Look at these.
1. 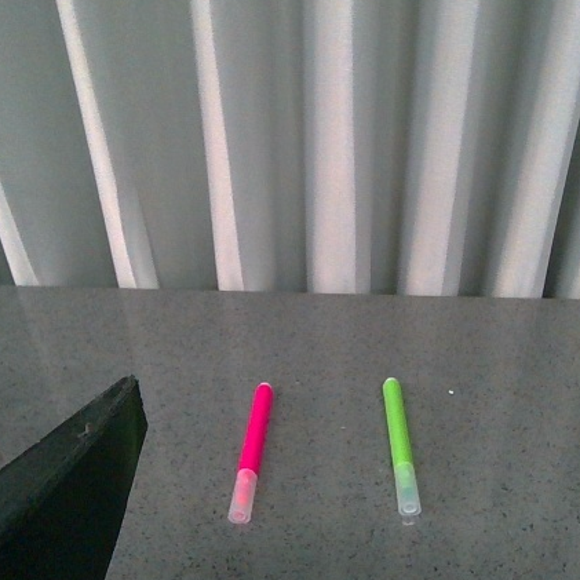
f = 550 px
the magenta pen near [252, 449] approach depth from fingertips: 22.4 cm
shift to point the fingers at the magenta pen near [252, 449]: 5.7 cm to the left, 26.3 cm down
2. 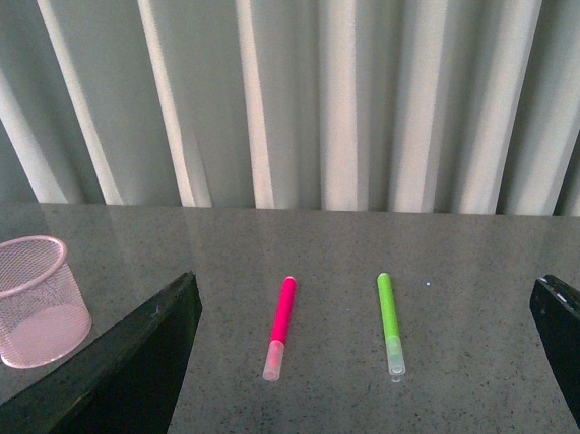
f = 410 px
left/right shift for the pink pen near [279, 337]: 5.6 cm to the left
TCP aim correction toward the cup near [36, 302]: 27.2 cm to the left, 19.7 cm down
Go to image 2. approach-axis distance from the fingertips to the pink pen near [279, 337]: 20.9 cm
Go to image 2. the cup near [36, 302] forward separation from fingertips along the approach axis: 18.9 cm
